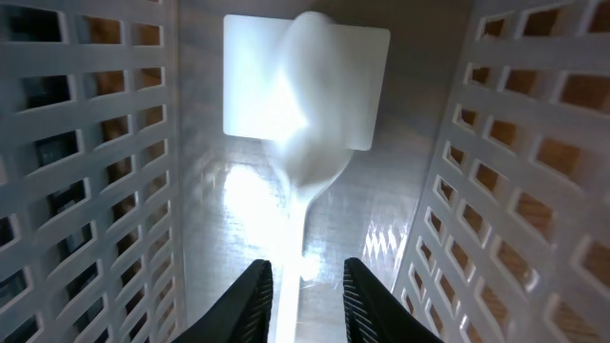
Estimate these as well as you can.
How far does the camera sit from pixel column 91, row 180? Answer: 3.4 inches.
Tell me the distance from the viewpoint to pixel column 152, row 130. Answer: 4.4 inches.
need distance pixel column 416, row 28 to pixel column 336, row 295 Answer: 4.9 inches.
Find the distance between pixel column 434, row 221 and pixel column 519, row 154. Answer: 2.1 inches.
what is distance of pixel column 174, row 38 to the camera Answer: 4.4 inches.
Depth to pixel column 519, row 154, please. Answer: 3.1 inches.
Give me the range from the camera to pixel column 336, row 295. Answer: 6.1 inches.
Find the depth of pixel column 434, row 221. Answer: 4.9 inches.
